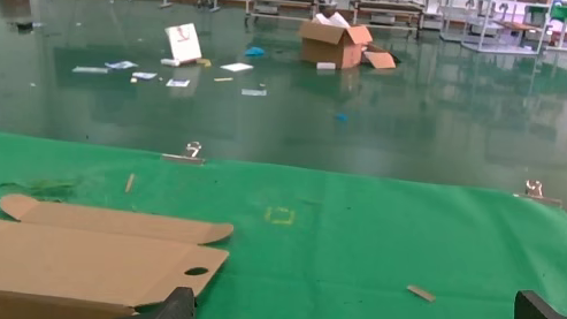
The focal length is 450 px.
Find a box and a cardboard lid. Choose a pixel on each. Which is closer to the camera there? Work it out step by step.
Box: pixel (327, 44), depth ≈ 425.7 cm
Cardboard lid: pixel (22, 207), depth ≈ 58.7 cm
Depths: 58.7 < 425.7
Closer: cardboard lid
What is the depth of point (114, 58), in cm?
406.1
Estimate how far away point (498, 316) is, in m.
0.480
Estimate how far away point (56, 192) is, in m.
0.638
